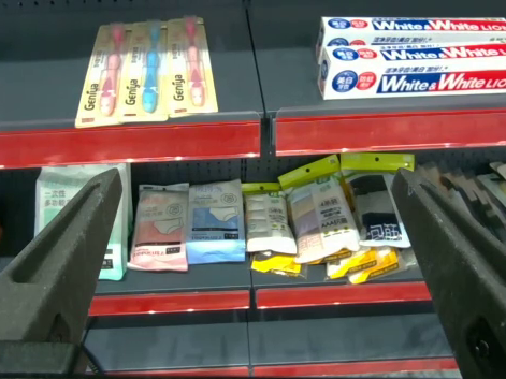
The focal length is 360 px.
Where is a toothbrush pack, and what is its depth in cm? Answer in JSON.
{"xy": [191, 100], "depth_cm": 37.8}
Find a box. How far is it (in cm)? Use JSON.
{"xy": [447, 69], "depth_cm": 35.9}
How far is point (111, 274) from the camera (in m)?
0.682
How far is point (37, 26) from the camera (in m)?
0.524
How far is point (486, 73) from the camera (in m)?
0.367
